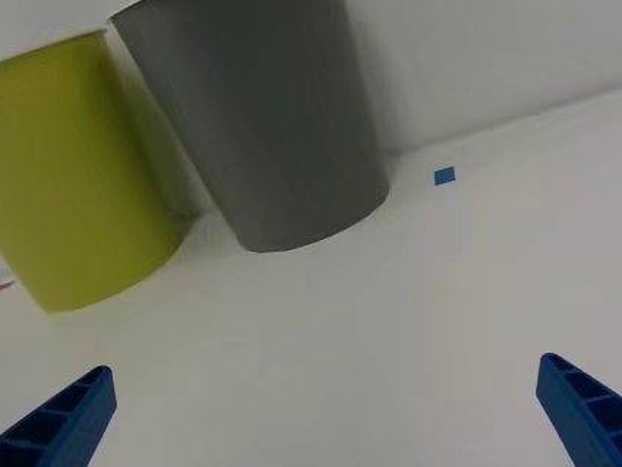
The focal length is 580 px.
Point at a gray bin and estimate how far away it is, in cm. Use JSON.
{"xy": [264, 81], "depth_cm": 43.7}
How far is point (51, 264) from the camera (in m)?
0.531
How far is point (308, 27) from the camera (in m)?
0.437
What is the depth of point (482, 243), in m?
0.394
